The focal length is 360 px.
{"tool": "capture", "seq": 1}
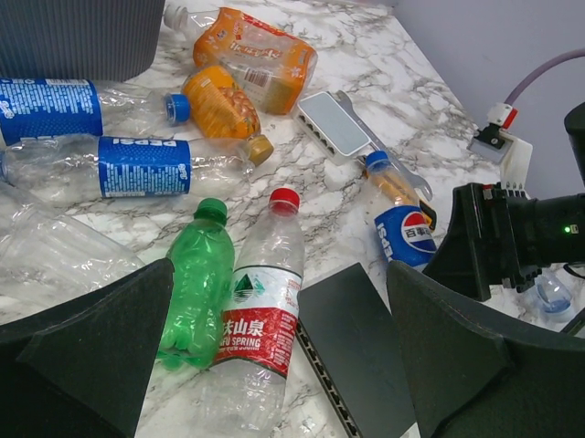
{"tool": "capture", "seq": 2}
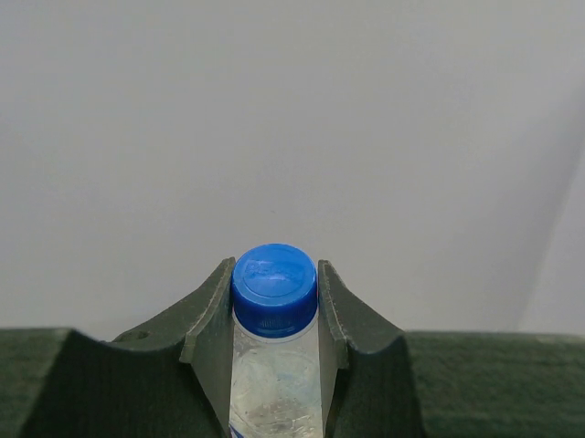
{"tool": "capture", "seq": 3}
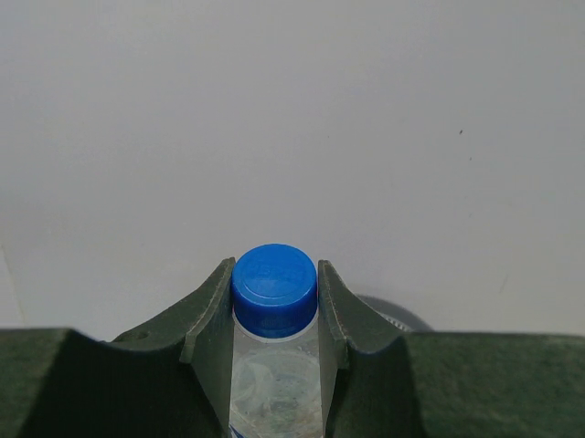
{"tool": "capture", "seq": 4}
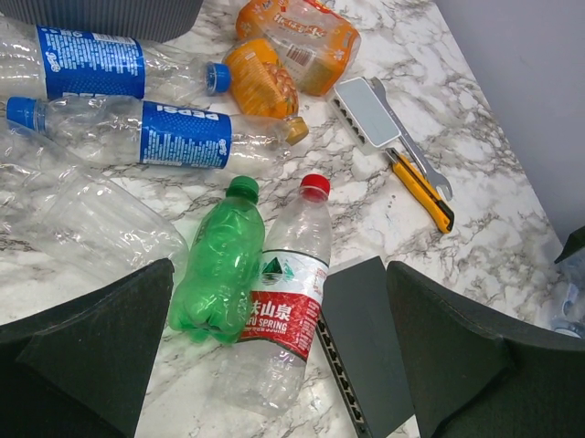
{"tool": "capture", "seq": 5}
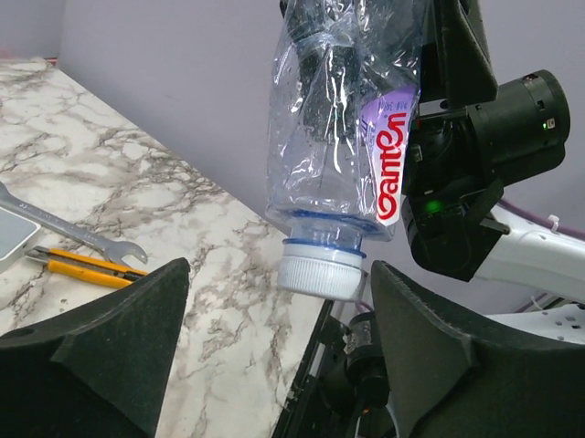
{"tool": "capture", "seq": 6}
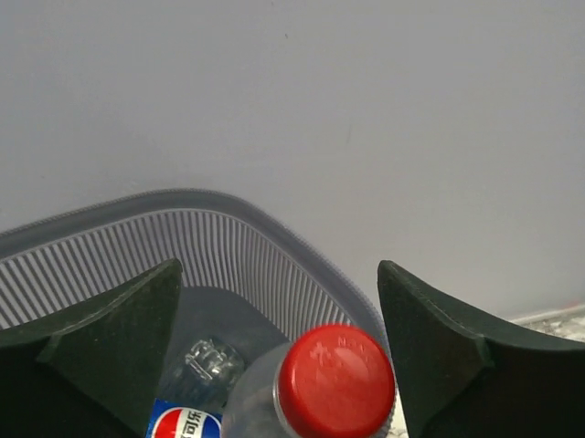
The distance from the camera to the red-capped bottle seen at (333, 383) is 0.10 m.
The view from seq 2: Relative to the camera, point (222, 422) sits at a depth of 0.11 m.
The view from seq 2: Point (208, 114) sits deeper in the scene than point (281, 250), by 0.39 m.
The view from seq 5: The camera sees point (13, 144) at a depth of 0.50 m.
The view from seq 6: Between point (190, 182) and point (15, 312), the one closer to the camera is point (15, 312).
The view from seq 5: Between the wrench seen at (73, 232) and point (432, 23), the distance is 0.46 m.
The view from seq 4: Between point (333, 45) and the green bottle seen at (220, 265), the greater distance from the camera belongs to point (333, 45).
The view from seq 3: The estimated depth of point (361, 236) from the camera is 0.41 m.
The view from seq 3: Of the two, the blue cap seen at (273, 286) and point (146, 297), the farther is point (146, 297).
